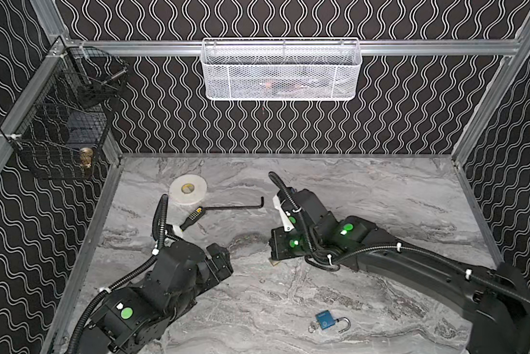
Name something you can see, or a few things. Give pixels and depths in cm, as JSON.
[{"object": "blue padlock", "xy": [325, 319], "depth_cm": 86.8}, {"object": "black wire basket", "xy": [61, 129], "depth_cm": 95.6}, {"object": "brass item in basket", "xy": [86, 154], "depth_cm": 82.1}, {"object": "white tape roll", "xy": [186, 189], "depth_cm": 113.1}, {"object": "white wire mesh basket", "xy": [278, 69], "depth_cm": 61.5}]
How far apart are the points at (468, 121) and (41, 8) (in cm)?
122.9
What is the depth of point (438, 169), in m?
1.192
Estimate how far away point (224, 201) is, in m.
1.103
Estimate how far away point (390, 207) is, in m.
1.093
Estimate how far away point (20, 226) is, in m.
0.794
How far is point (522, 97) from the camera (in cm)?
95.5
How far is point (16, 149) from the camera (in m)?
0.726
